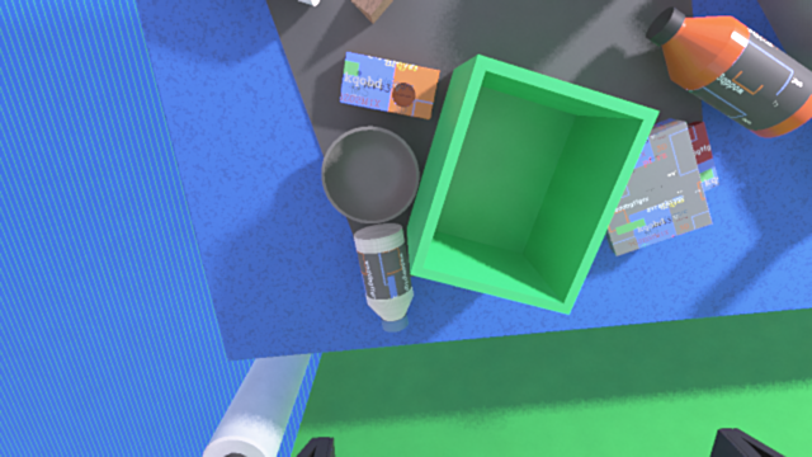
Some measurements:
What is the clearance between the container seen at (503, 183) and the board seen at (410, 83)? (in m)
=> about 0.01 metres
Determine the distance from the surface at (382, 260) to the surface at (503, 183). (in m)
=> about 0.15 metres
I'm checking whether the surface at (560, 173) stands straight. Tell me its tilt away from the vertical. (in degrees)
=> about 1 deg
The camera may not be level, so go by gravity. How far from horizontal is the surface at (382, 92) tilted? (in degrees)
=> about 0 deg
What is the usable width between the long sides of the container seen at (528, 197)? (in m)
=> about 0.13 metres
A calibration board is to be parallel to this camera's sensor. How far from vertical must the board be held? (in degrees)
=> about 73 deg
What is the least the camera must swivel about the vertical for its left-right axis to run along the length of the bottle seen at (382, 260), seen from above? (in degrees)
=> about 81 deg
